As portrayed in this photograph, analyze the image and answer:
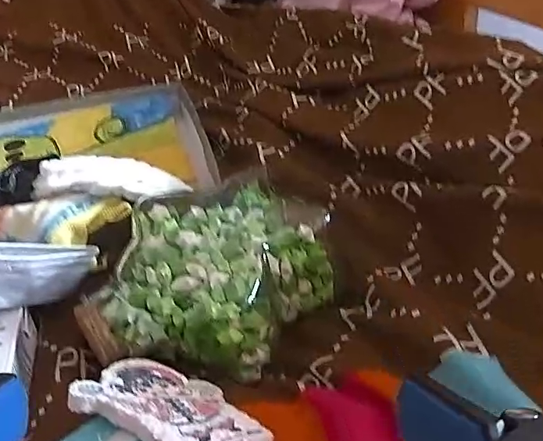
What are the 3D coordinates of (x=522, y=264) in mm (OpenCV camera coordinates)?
(149, 25, 319)

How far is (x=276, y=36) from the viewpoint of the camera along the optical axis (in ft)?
2.185

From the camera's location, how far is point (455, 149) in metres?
0.406

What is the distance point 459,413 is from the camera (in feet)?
0.330

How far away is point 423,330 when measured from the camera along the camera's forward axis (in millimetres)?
305

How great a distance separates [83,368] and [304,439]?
0.505ft

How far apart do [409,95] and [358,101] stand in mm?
64

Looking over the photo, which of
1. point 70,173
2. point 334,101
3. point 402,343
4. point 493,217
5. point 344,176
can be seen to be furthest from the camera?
point 334,101

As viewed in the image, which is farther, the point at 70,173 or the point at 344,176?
the point at 344,176

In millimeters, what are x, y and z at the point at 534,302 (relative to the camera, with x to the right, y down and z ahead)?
(147, 44, 297)

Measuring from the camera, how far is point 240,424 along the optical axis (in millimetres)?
270

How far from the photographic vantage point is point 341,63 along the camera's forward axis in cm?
57.8

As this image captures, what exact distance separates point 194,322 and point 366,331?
4.03 inches

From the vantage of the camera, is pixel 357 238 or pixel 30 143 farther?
pixel 30 143

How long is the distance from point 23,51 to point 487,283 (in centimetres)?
63.2

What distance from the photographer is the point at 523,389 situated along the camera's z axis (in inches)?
10.06

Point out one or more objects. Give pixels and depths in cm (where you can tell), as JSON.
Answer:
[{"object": "white patterned sock", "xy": [174, 412], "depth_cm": 26.9}, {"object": "shallow grey box", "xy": [198, 143]}, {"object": "brown quilt", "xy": [440, 135], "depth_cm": 43.5}, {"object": "grey face mask", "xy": [26, 272], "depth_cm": 34.1}]

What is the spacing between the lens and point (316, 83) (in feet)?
1.901
